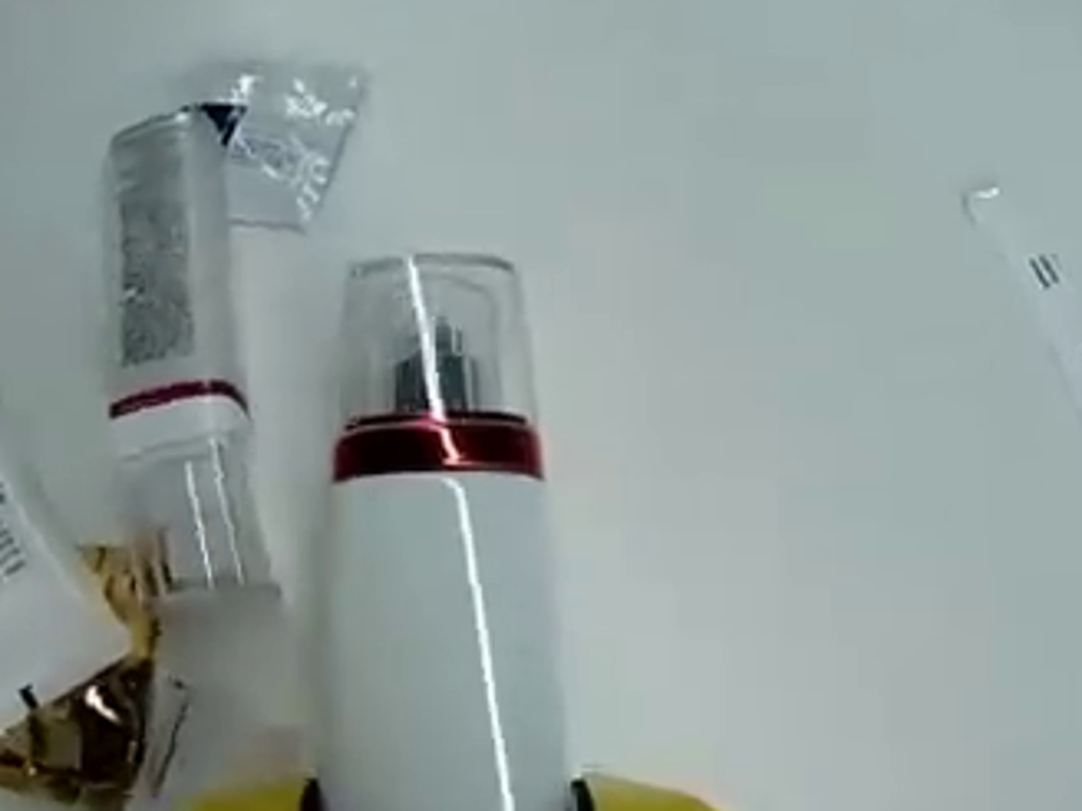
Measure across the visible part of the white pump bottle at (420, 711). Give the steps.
Real size ≈ 3.7 cm
Edges: (318, 716), (561, 705)
Size in pixels = √((561 - 318)² + (716 - 705)²) = 243 px
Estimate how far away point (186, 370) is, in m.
0.130
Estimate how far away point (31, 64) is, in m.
0.189
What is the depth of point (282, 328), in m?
0.164
